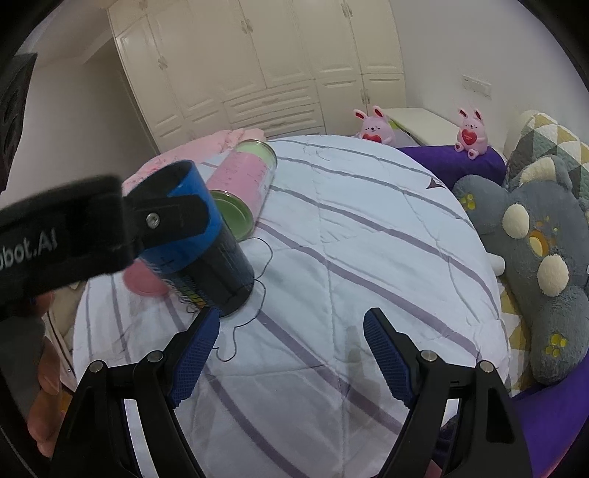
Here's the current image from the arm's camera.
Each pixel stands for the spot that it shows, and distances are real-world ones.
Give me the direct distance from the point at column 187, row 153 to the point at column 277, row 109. 91.3 cm
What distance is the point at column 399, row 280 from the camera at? 15.1 cm
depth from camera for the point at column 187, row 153 114.5 cm
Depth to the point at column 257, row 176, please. 22.8 cm
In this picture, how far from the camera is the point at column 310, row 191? 26.0 cm
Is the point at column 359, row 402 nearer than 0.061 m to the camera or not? no
